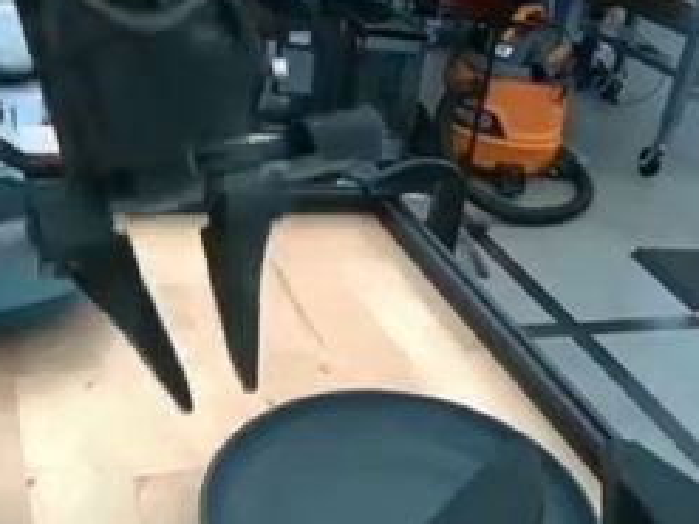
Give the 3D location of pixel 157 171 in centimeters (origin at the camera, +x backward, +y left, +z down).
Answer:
(-34.0, 6.7, -3.2)

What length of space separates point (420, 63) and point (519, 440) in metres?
2.660

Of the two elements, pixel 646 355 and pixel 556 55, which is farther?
pixel 556 55

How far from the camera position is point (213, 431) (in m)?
0.500

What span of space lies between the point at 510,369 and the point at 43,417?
0.920 feet

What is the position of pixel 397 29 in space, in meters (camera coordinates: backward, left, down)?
(-3.004, -0.166, -0.744)

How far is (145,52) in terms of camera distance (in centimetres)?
31.7

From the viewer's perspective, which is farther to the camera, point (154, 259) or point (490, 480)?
point (154, 259)

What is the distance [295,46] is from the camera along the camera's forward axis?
113.32 inches

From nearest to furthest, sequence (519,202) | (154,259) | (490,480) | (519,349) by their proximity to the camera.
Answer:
(490,480) → (519,349) → (154,259) → (519,202)

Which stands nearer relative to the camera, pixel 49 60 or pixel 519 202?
pixel 49 60

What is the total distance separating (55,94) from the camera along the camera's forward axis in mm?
334

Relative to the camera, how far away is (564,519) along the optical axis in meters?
0.459

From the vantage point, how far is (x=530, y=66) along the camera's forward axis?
10.361ft

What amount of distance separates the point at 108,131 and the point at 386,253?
1.351ft

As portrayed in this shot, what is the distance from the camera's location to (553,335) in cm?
235.5

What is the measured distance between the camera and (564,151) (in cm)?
343.2

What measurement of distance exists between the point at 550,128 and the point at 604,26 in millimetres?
1408

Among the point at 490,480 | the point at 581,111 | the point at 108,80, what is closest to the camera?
the point at 490,480

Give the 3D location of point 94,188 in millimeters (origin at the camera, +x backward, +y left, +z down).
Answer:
(-339, 88, -25)

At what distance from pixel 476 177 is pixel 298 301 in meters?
2.608

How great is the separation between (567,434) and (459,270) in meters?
0.183

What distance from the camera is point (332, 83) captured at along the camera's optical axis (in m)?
2.910
